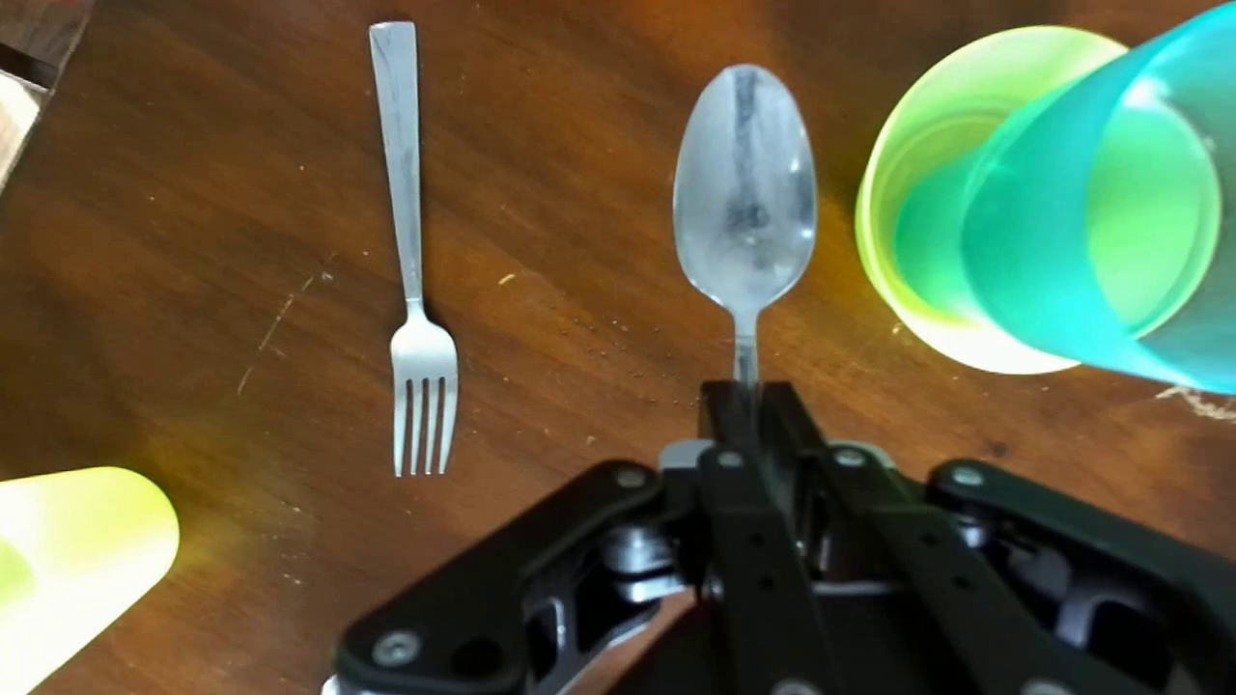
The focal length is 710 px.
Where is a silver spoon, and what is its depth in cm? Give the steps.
Position in the image: (744, 193)
Endpoints: (744, 65), (744, 384)
Size in the image = 384 − 65 = 319 px
True size ≈ 7.6 cm
Depth = focal length × true size ÷ size in the image = 710 × 7.6 ÷ 319 = 16.9 cm
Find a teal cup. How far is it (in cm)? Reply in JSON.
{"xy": [1033, 221], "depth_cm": 17.3}
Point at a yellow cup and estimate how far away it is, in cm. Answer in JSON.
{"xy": [87, 551], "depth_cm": 25.5}
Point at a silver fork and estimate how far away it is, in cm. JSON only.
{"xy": [410, 241], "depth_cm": 29.5}
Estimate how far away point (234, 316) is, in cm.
30.1
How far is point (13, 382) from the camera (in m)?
0.304
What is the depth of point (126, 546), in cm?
27.3
